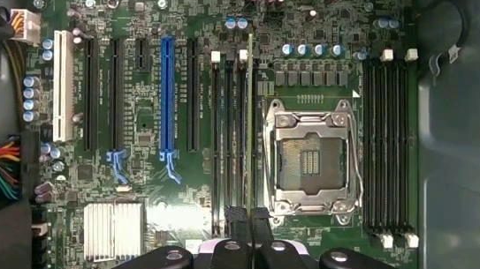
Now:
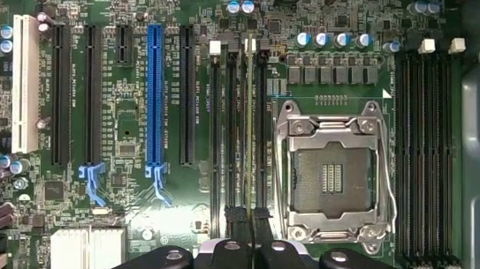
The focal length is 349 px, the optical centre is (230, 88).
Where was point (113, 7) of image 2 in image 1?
[133, 23]
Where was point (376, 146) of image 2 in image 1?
[346, 136]
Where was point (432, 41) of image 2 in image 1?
[391, 51]
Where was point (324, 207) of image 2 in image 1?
[304, 186]
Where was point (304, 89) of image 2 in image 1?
[288, 90]
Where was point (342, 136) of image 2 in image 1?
[319, 128]
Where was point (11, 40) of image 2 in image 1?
[51, 50]
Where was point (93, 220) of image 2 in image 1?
[116, 196]
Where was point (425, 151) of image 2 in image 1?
[387, 140]
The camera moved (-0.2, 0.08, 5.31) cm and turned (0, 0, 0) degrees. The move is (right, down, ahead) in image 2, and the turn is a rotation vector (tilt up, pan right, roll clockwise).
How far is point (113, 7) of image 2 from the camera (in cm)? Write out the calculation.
In image 1: (133, 23)
Lens distortion: small
Corrected for the turn = (133, 23) rotated by (0, 0, 0) degrees = (133, 23)
Parallax in x = 133 - 113 = 20 px
Pixels from centre = 133 - 230 = -97 px
Depth = (focal length × move right - pixels from centre × move ahead) / parallax = (349 × (-0.2) - (-97) × 5.31) / 20 = (-69.8 - (-515.07)) / 20 = 445.27 / 20 = 22.3 cm
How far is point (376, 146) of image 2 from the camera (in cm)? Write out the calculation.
In image 1: (346, 136)
Lens distortion: small
Corrected for the turn = (346, 136) rotated by (0, 0, 0) degrees = (346, 136)
Parallax in x = 346 - 376 = -30 px
Pixels from centre = 346 - 230 = 116 px
Depth = (focal length × move right - pixels from centre × move ahead) / parallax = (349 × (-0.2) - 116 × 5.31) / (-30) = (-69.8 - 615.96) / (-30) = -685.76 / (-30) = 22.9 cm
